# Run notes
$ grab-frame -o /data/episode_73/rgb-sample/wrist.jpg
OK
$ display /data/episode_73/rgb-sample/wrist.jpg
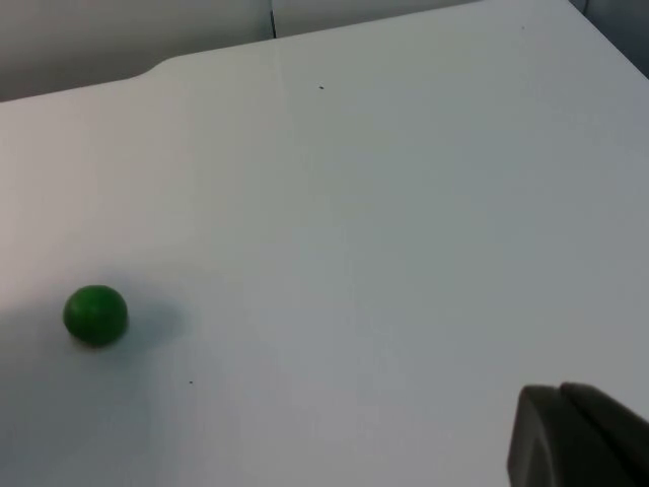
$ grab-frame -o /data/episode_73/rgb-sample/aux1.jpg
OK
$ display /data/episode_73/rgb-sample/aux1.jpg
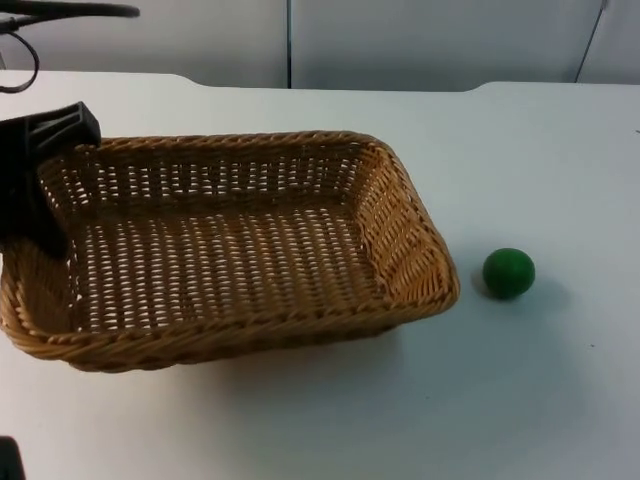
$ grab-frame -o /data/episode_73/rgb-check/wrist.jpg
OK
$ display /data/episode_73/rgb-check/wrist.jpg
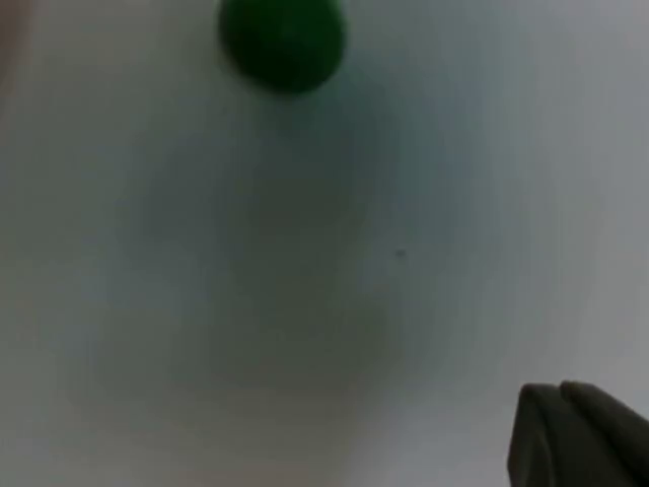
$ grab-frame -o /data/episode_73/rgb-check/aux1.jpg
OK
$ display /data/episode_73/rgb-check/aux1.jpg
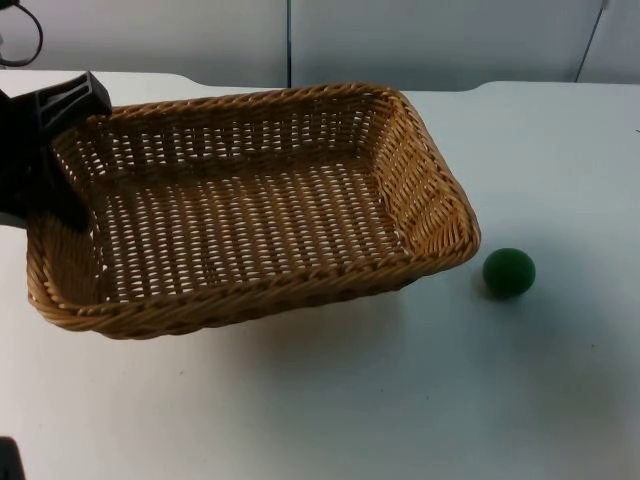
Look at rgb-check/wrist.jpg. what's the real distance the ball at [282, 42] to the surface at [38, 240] 11.5 cm
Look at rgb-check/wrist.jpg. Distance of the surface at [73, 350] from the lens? 23.0 cm
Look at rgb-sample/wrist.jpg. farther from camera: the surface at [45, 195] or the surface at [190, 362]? the surface at [45, 195]
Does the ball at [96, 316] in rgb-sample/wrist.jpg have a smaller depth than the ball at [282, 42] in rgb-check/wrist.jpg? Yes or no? no
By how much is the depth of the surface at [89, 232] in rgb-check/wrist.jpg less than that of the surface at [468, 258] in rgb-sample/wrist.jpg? 26.8 cm
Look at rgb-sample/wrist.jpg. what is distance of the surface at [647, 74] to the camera 77.4 cm
